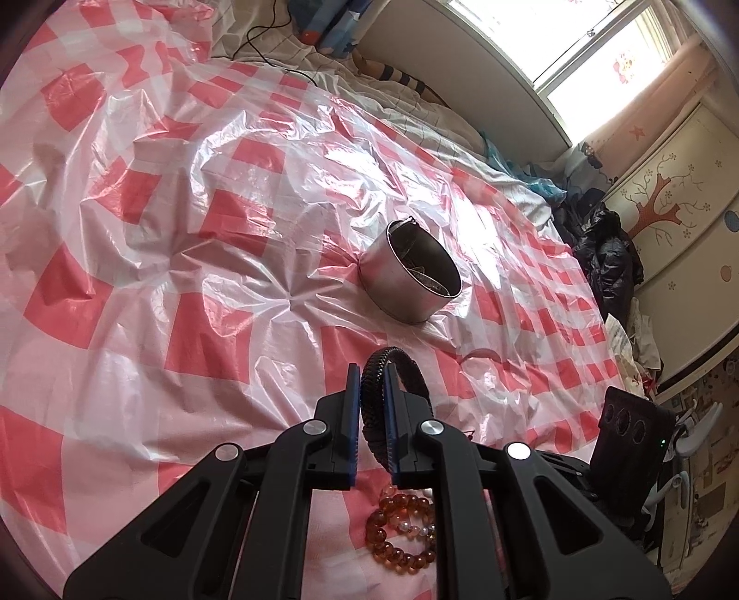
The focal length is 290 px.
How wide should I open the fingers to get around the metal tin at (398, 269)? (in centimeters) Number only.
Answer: 9
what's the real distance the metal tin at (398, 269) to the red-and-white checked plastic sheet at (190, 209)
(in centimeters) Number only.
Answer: 18
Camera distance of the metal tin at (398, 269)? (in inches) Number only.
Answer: 9
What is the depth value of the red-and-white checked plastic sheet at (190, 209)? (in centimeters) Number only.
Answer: 19
